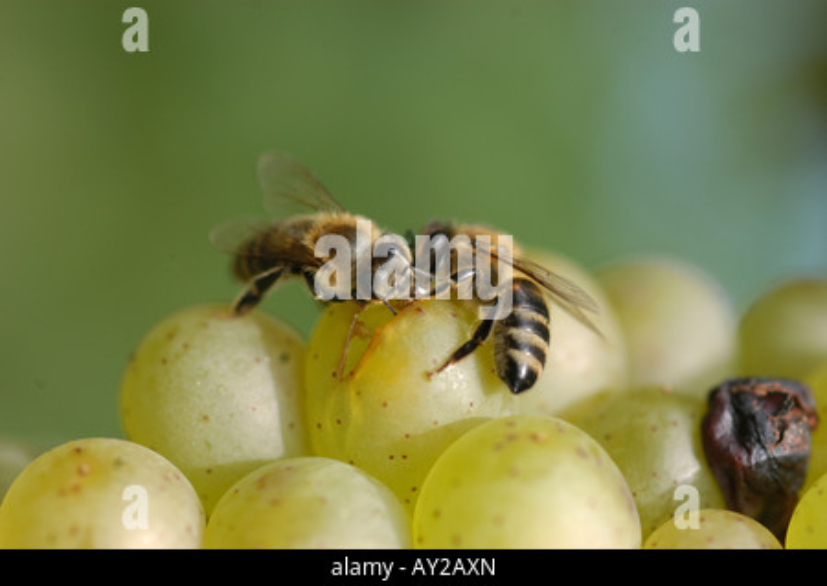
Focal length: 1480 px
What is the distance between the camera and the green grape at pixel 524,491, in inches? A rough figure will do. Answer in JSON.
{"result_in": 4}

